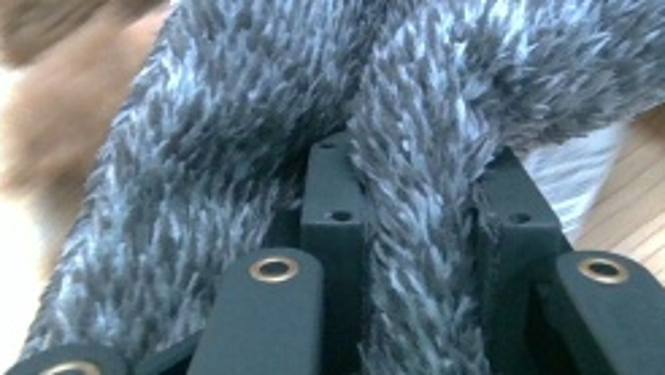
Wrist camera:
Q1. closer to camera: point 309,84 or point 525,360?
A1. point 525,360

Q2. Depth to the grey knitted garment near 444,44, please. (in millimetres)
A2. 91

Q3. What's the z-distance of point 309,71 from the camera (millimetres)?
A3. 105

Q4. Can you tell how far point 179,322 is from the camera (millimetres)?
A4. 99

